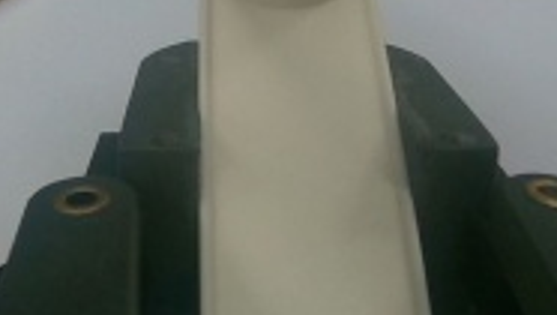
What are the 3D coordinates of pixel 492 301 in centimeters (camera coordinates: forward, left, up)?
(8.0, -2.5, -1.7)

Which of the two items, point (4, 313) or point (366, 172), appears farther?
point (366, 172)

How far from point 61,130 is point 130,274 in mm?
222

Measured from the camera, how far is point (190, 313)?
80 millimetres

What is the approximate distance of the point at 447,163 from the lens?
81 mm

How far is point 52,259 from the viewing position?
0.064 metres

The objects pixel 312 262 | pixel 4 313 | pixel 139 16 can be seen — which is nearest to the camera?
pixel 4 313

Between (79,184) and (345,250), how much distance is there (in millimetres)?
32

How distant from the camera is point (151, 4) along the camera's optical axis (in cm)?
31.8

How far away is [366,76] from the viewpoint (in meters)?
0.091

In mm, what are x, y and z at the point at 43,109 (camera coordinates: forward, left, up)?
(277, 103, 21)

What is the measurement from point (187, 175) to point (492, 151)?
0.037m

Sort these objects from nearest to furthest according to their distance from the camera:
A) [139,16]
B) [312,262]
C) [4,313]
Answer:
1. [4,313]
2. [312,262]
3. [139,16]

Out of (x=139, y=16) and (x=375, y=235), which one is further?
(x=139, y=16)

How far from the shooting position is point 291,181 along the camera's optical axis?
0.272 feet

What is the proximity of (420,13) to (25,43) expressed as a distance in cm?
18.9

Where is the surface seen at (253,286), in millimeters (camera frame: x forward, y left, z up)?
(76, 3, -15)

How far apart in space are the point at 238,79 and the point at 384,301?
3.5 cm

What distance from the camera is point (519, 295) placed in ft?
0.230

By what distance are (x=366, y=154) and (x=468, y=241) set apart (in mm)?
17

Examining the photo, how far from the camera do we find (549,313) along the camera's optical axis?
64 mm

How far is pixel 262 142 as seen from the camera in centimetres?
8.5

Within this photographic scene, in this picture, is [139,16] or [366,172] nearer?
[366,172]
